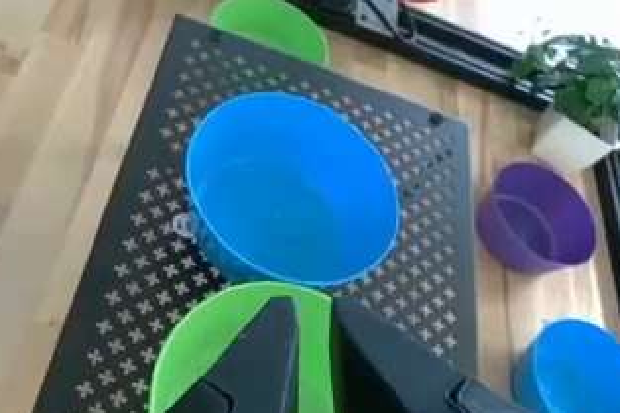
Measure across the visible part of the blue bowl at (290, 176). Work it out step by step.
Real size ≈ 11.2 cm
Opposite edges: (189, 190), (394, 190)
Apparent size = 394 − 189 = 205 px
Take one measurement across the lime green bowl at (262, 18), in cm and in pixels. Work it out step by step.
Real size ≈ 11.2 cm
Opposite edges: (221, 3), (326, 42)
Apparent size = √((326 − 221)² + (42 − 3)²) = 112 px
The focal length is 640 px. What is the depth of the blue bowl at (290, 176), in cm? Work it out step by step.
Distance = focal length × real size ÷ apparent size = 640 × 11.2 ÷ 205 = 35.0 cm
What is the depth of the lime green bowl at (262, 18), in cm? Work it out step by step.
Distance = focal length × real size ÷ apparent size = 640 × 11.2 ÷ 112 = 64.0 cm
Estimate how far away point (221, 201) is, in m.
0.360
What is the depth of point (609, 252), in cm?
69.2
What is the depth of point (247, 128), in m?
0.360
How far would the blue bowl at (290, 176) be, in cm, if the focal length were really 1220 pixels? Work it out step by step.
Distance = focal length × real size ÷ apparent size = 1220 × 11.2 ÷ 205 = 66.7 cm
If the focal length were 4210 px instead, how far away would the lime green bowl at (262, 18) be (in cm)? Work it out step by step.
Distance = focal length × real size ÷ apparent size = 4210 × 11.2 ÷ 112 = 421.0 cm
